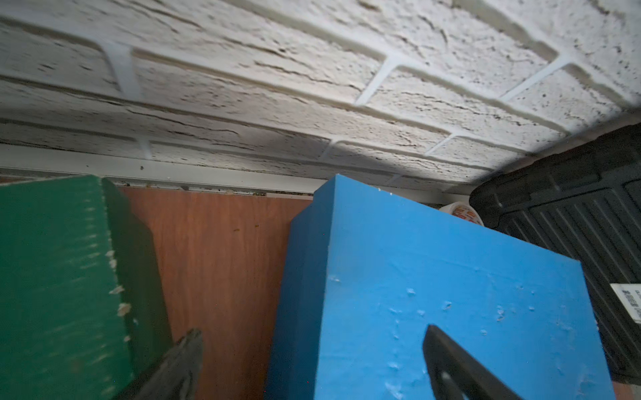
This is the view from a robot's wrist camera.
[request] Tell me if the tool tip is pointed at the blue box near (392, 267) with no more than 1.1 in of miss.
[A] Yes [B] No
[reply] B
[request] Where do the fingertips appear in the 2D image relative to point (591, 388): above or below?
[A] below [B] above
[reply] B
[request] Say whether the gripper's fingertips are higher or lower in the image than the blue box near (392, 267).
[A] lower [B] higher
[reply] A
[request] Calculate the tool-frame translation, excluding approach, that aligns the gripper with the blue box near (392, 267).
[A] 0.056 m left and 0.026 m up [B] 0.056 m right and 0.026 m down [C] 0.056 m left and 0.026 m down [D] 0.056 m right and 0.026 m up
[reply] B
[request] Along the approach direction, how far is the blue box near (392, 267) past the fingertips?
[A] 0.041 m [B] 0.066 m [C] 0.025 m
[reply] B
